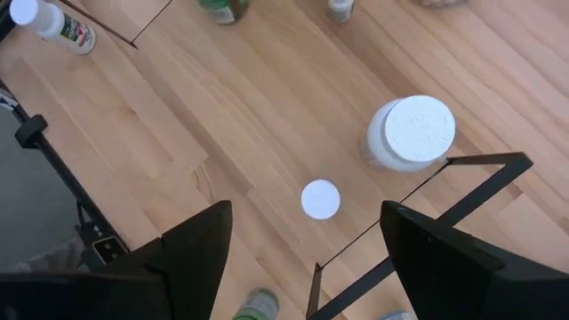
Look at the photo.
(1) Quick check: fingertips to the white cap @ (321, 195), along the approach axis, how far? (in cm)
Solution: 15.6 centimeters
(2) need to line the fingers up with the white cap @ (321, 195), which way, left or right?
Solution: right
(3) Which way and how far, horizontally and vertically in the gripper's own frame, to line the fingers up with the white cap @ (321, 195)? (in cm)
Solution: right 2.6 centimeters, down 7.2 centimeters
